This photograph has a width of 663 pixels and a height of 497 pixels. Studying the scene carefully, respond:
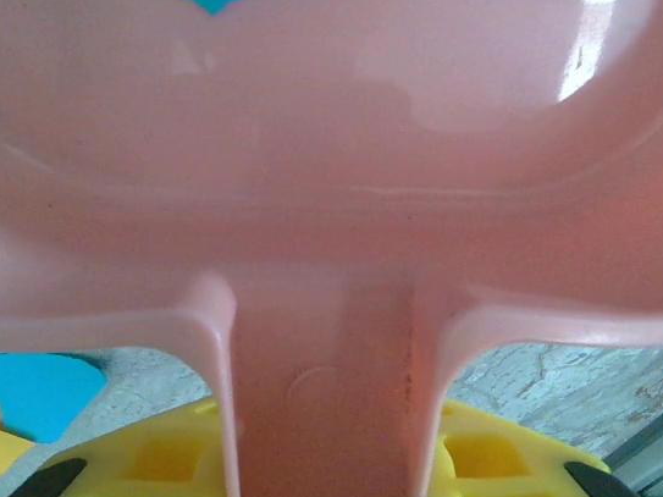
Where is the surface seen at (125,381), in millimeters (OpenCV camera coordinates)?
(-62, 40, 143)

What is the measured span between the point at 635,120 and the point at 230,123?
6.8 cm

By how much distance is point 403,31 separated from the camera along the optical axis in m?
0.076

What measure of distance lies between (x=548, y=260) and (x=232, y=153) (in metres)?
0.051

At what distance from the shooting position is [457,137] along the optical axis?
0.268ft

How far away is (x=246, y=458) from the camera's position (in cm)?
5.9

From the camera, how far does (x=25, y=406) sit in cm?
14.3

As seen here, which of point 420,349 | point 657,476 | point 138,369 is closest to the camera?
point 420,349

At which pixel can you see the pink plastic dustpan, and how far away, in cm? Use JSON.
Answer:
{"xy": [310, 183], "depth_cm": 8.2}

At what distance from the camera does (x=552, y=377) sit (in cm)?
17.3

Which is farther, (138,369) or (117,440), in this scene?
(138,369)

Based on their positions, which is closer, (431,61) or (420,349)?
(420,349)

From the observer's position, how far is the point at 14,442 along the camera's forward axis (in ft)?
0.498

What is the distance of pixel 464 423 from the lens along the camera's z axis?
7.1cm

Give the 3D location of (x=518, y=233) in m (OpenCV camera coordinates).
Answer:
(0.027, -0.002, 0.070)

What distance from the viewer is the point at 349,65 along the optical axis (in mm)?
78

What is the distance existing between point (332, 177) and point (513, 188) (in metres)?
0.031
